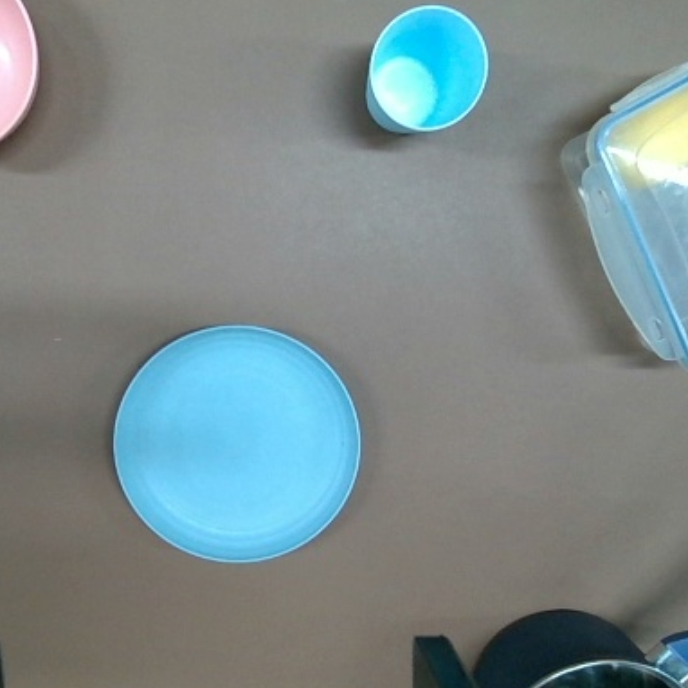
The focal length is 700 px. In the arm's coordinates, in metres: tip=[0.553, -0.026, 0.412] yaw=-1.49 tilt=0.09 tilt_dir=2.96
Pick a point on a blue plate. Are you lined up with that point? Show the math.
Blue plate: at (235, 442)
Going straight down, the gripper lands at: (249, 364)
Error right in the image ≈ -0.013 m
Error up in the image ≈ -0.066 m
Image right, in the arm's axes = (cos(yaw), sin(yaw)) = (cos(-1.49), sin(-1.49)) = (0.081, -0.997)
Image up, in the arm's axes = (-sin(yaw), cos(yaw)) = (0.997, 0.081)
Move = error right · image right + error up · image up = -0.013 · (0.081, -0.997) + (-0.066) · (0.997, 0.081) = (-0.067, 0.008) m
Goal = tip + move = (0.553, -0.026) + (-0.067, 0.008) = (0.486, -0.018) m
Distance to move = √((-0.067)² + 0.008²) = 0.067 m
Lined up (within 0.02 m)? 0.067 ≥ 0.02, so no
